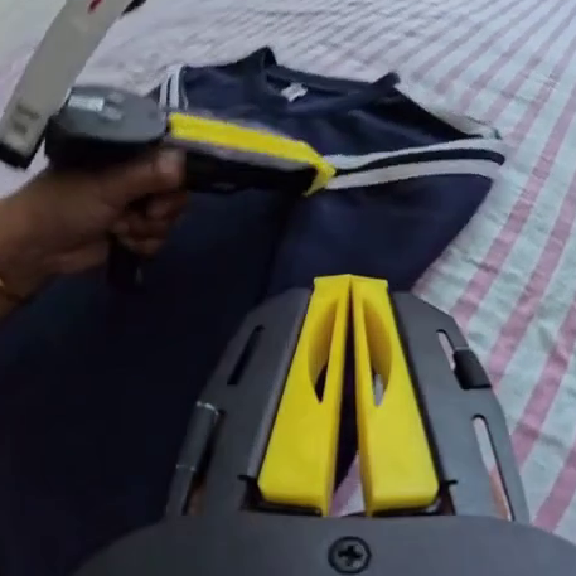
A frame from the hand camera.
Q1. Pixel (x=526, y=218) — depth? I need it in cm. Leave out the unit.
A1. 28.7

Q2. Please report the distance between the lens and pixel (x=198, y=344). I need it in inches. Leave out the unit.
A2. 12.1

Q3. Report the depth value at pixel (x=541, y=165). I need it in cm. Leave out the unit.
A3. 31.5

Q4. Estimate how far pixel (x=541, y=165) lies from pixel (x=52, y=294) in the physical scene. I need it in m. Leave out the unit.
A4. 0.595

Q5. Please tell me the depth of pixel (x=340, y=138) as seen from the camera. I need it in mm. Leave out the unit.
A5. 394

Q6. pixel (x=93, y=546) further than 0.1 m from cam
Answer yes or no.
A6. Yes

